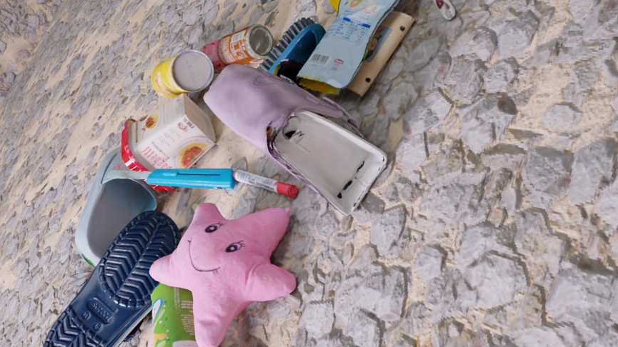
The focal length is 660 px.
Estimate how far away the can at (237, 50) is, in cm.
108.7
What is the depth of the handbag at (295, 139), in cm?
75.6
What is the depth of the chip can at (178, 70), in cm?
113.6
